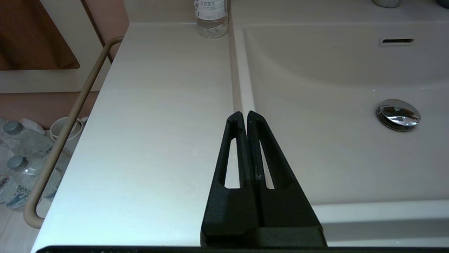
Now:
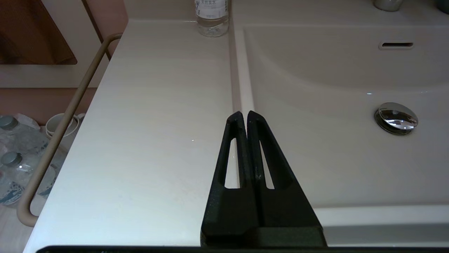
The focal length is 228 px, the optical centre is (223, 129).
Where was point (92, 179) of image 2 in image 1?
[96, 181]
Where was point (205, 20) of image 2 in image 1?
[205, 21]
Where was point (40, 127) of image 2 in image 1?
[45, 131]
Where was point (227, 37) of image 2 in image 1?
[226, 38]
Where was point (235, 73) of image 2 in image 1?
[235, 74]
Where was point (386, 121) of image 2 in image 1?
[388, 117]
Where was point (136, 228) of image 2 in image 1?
[140, 228]
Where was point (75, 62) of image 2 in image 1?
[77, 67]
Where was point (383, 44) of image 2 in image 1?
[384, 41]
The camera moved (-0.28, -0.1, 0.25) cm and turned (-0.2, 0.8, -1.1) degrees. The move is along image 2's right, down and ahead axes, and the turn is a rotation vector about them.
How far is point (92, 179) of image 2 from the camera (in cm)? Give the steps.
In image 1: (96, 181)
Lens distortion: small
With the camera's turn undone = (96, 181) rotated by (0.2, -0.8, 1.1) degrees = (91, 178)
Parallax in x = 91 - 92 = -1 px, too small to triangulate
Estimated depth ~ 27.3 cm
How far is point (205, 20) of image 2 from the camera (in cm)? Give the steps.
In image 1: (205, 21)
Lens distortion: small
With the camera's turn undone = (205, 21) rotated by (0.2, -0.8, 1.1) degrees = (204, 20)
Parallax in x = 204 - 205 = -1 px, too small to triangulate
Estimated depth ~ 46.1 cm
